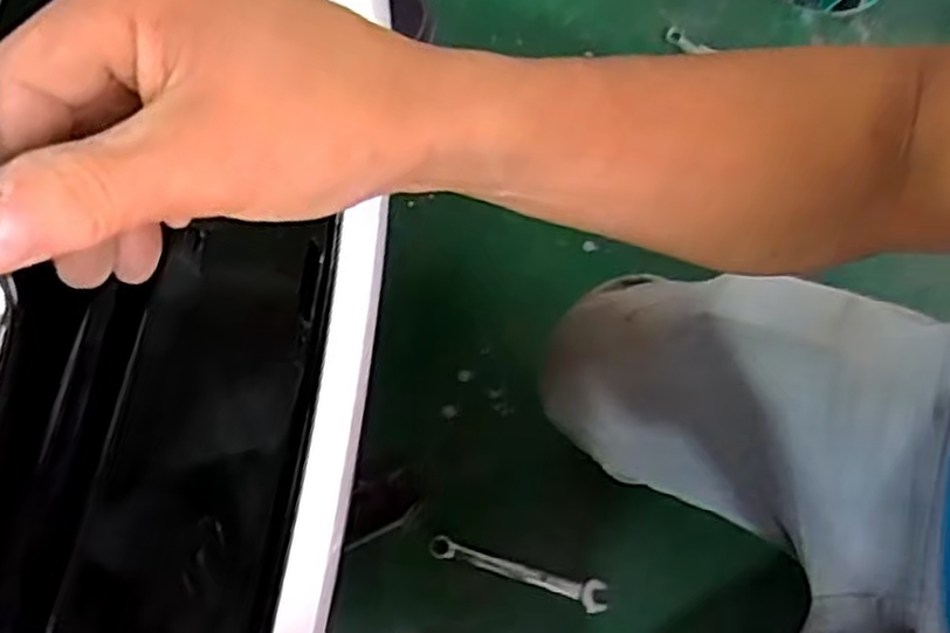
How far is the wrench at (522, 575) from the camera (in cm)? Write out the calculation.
Edge pixels: (429, 550), (606, 601)
Actual size across the line of sight ≈ 18.1 cm
Size in pixels = √((606 − 429)² + (601 − 550)²) = 184 px
Focal length ≈ 890 px
Distance = focal length × actual size ÷ size in pixels = 890 × 18.1 ÷ 184 = 87.5 cm
